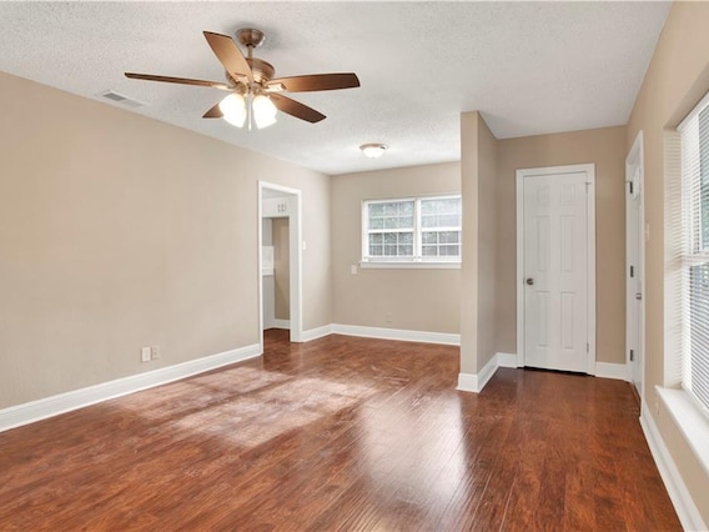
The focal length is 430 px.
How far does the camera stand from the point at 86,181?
3.62m

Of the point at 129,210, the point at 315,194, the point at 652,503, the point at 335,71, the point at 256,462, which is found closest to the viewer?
the point at 652,503

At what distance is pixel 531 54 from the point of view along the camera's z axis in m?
2.91

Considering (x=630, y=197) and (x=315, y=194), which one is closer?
(x=630, y=197)

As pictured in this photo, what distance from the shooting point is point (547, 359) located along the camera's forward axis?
486cm

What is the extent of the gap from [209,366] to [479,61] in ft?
13.1

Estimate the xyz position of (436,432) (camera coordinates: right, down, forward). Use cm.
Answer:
(59, 121, 313)

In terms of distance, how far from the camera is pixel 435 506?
2.21 meters

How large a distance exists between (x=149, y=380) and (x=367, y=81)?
339 cm

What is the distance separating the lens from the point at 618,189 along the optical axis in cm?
454

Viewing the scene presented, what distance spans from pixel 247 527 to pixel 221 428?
4.11 ft

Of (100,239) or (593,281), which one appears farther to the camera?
(593,281)

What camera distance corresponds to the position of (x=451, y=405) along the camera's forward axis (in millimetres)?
3710

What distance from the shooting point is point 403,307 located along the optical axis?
656cm

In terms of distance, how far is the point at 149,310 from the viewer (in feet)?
13.6

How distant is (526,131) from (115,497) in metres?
4.81

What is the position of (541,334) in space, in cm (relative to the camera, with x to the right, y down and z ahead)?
(210, 77, 491)

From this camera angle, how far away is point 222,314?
4.99 m

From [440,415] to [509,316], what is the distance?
1988 mm

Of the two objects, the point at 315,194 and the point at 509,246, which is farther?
the point at 315,194

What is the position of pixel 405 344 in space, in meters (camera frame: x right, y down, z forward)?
(0.73, 1.14, 6.29)

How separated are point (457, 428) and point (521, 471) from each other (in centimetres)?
67

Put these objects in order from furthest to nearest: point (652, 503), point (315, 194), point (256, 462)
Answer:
point (315, 194) → point (256, 462) → point (652, 503)
